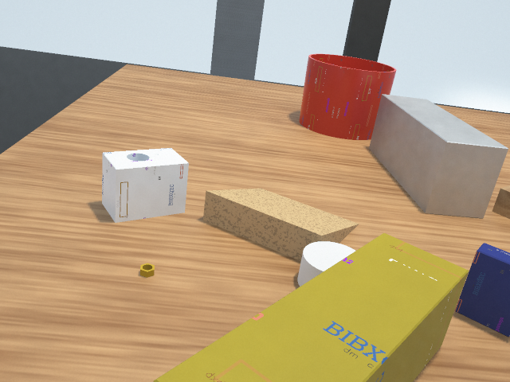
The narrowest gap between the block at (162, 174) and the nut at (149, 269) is 73 mm.
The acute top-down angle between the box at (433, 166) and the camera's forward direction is 8°.
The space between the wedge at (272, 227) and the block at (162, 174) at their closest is 20 mm.
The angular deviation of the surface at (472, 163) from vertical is 0°.
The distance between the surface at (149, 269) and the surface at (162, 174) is 93 mm.
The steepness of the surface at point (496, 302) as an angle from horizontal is 90°.
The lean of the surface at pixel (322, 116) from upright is 2°.
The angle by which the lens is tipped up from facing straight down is 66°.
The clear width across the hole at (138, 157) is 19 mm.
